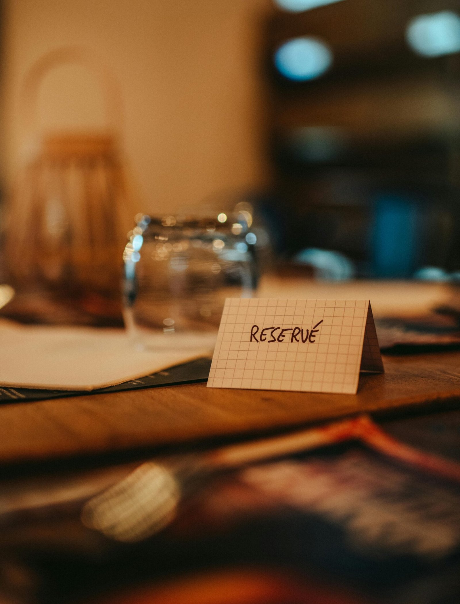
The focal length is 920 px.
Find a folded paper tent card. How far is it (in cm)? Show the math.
Position in the image: (294, 345)
Opposite edges: (215, 348), (378, 342)
Size in pixels = √((378 - 215)² + (348 - 342)²) = 163 px
Real size ≈ 7.4 cm
Depth = focal length × real size / size in pixels = 920 × 7.4 / 163 = 41.8 cm
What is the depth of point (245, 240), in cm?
52.8
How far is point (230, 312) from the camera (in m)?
0.43
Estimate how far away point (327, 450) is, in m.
0.36
